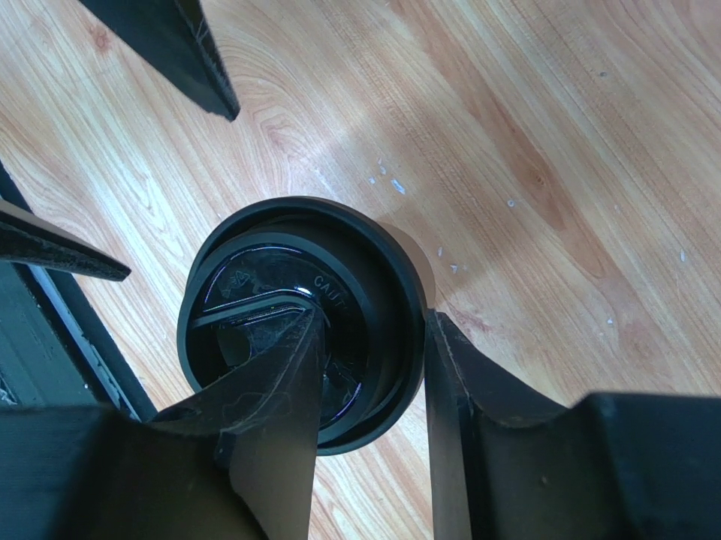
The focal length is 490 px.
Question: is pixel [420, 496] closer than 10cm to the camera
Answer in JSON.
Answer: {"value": false}

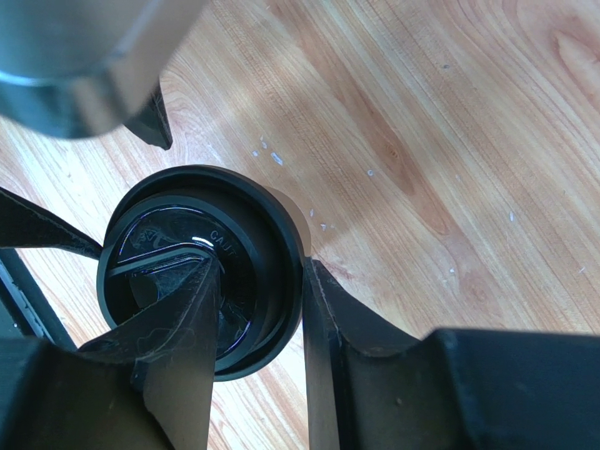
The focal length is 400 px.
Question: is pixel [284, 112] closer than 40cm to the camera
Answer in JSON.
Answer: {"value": true}

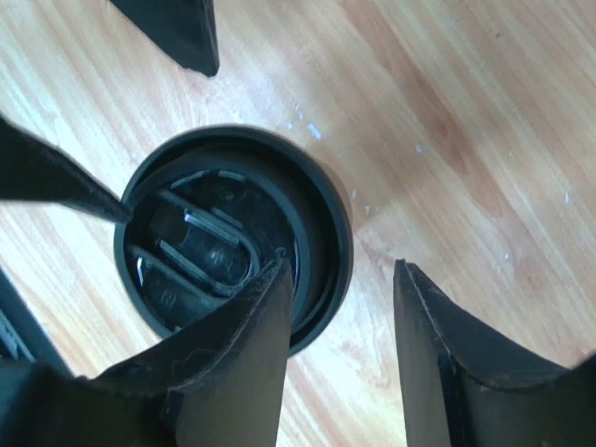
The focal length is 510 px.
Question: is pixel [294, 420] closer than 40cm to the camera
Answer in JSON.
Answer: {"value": true}

